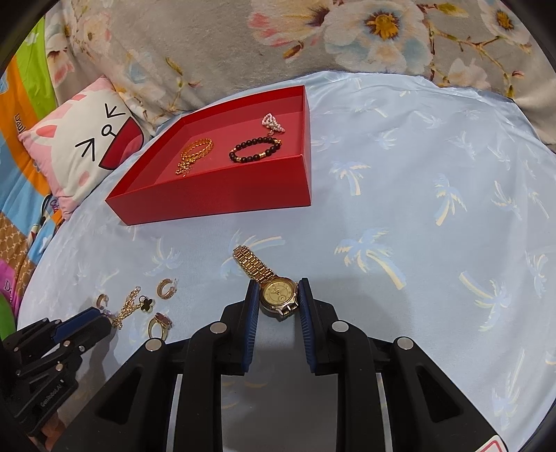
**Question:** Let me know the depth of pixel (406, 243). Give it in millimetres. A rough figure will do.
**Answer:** 133 mm

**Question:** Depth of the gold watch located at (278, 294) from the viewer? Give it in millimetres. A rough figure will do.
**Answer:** 121 mm

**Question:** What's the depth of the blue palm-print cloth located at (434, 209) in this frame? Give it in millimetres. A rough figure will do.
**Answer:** 143 mm

